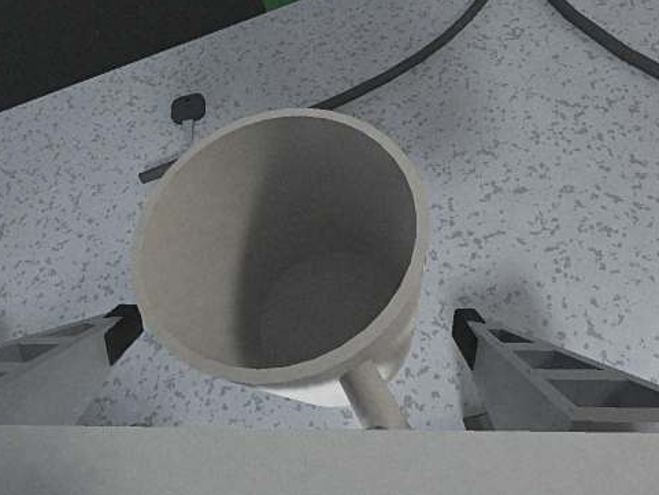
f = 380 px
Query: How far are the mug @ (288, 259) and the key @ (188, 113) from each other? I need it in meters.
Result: 0.142
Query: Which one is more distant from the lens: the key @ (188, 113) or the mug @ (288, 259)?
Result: key
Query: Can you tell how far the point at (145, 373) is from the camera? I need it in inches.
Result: 7.5
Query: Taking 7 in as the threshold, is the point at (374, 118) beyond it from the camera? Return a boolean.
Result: True
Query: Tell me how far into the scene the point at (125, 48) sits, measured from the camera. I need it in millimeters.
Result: 1853
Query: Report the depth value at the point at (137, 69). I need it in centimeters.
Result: 29.5
